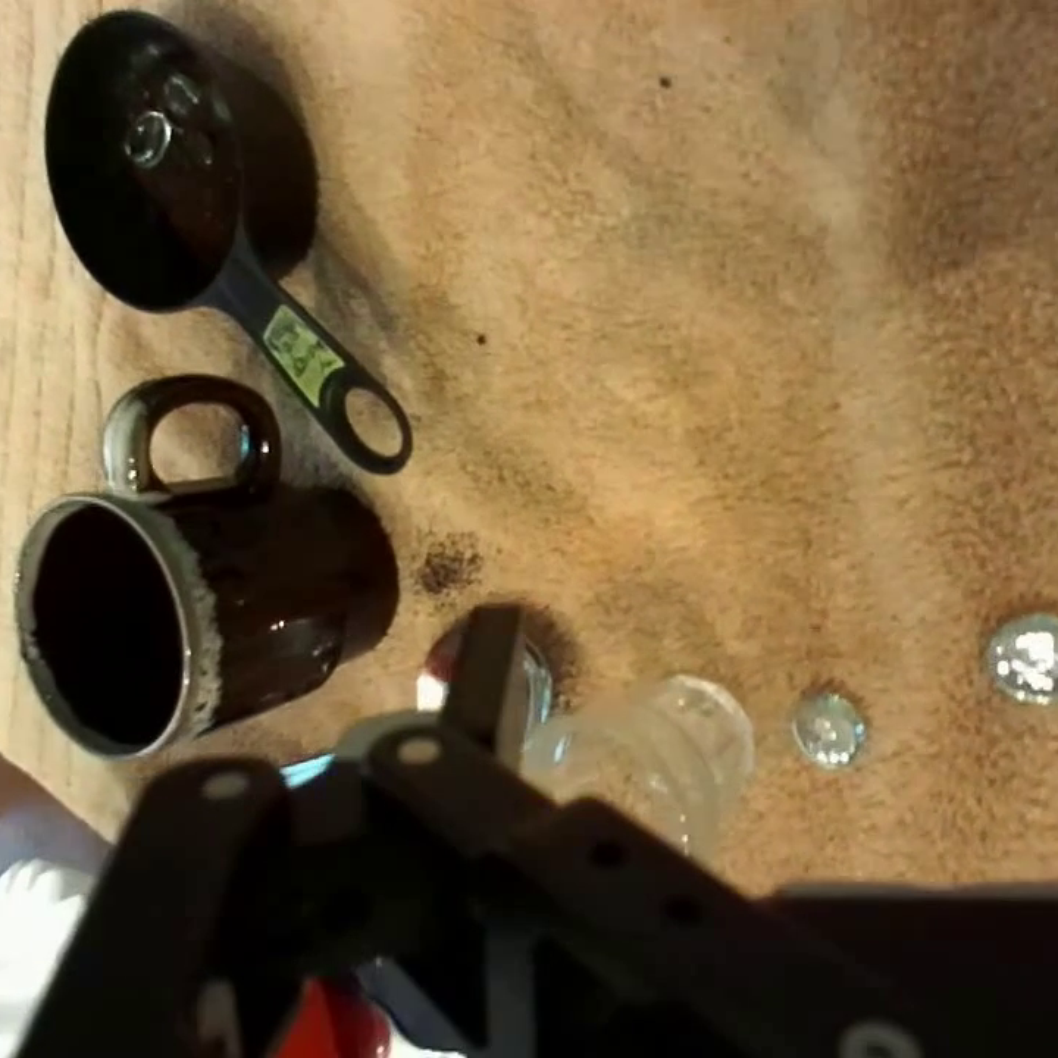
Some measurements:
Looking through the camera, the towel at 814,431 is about 27 cm away.
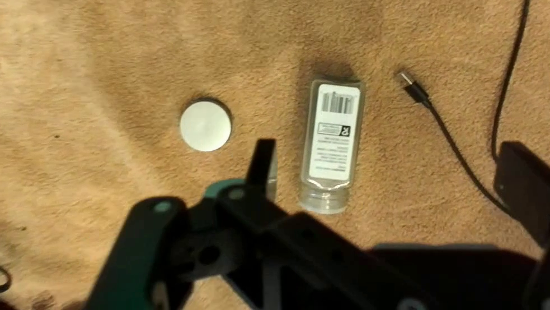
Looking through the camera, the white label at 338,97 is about 30 cm away.
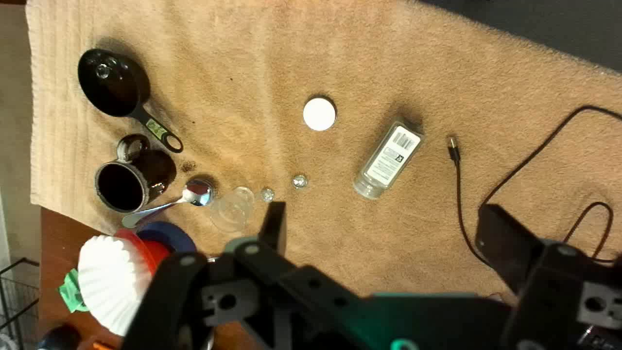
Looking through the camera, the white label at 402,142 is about 42 cm away.
